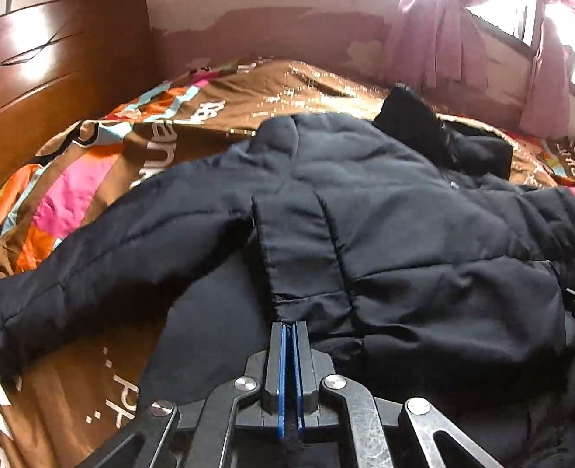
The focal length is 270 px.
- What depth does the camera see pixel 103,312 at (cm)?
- 13.1 cm
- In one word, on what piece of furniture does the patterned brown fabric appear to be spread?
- Bed
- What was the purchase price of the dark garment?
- The purchase price of the garment cannot be determined from the photo.
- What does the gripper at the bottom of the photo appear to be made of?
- The gripper appears to be made mainly of metal.
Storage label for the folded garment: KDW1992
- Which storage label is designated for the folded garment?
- The designated storage label is KDW1992.
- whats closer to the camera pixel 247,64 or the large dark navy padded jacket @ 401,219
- the large dark navy padded jacket @ 401,219
